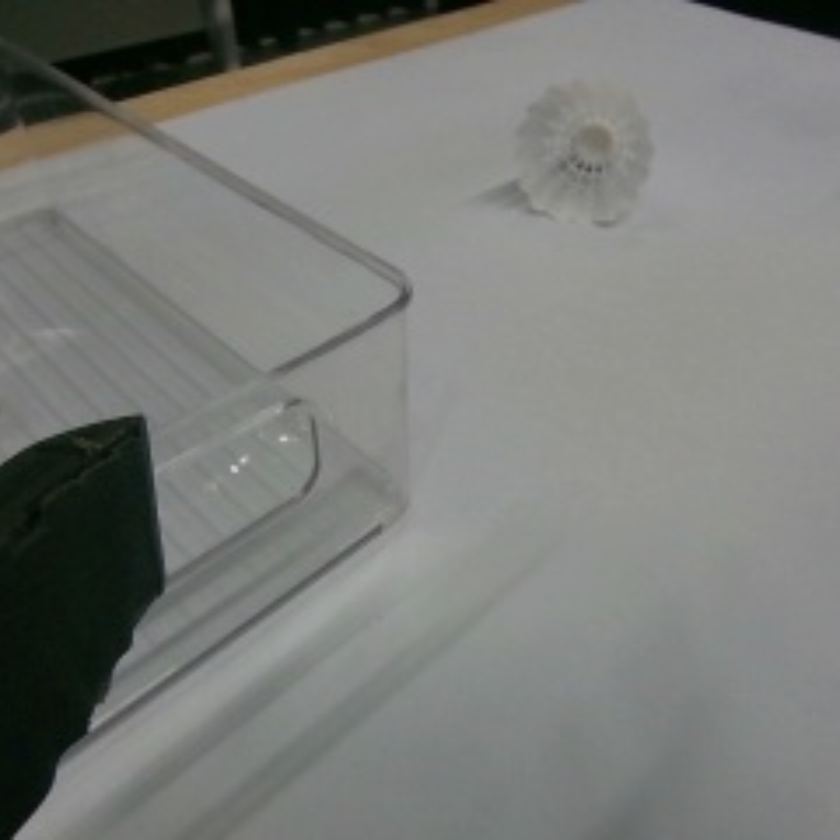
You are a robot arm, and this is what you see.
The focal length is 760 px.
How wide does the white shuttlecock measure?
1: 0.059 metres
2: 0.200 metres
3: 0.109 metres
1: 0.059 metres
what depth is the white shuttlecock at
1: 0.633 metres
2: 0.344 metres
2: 0.344 metres
